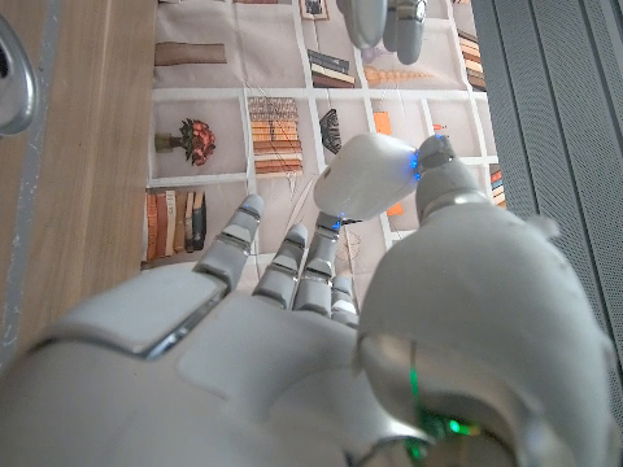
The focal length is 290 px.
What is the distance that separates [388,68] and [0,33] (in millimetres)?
751

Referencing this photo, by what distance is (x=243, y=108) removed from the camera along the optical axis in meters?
0.668

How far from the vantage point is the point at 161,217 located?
601 mm

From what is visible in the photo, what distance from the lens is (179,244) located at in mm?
584

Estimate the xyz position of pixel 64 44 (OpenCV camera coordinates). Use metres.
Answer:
(-0.295, -0.210, 0.388)

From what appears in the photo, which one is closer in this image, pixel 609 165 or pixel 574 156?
pixel 609 165

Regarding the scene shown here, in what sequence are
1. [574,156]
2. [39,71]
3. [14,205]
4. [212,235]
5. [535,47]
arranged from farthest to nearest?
[535,47]
[574,156]
[212,235]
[39,71]
[14,205]

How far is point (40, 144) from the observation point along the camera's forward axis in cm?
34.3

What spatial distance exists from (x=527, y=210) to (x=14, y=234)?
5.669 feet

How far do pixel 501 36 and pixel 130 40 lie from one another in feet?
5.912

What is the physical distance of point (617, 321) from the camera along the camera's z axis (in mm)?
978

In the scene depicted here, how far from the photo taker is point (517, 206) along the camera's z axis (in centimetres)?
136.8

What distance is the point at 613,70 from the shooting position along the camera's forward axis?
1.002m

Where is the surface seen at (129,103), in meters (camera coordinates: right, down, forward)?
(-0.315, -0.210, 0.548)

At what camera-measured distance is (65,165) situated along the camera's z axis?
14.94 inches

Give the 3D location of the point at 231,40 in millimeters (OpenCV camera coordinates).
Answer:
(-178, -406, 696)

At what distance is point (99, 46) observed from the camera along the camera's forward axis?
0.461 m

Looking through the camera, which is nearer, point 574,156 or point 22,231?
point 22,231

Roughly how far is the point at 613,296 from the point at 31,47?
1.640 metres

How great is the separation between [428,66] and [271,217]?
568mm

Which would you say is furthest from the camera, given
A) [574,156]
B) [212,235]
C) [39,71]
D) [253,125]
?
[574,156]

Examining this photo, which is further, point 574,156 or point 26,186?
point 574,156

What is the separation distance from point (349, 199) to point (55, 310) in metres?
0.382
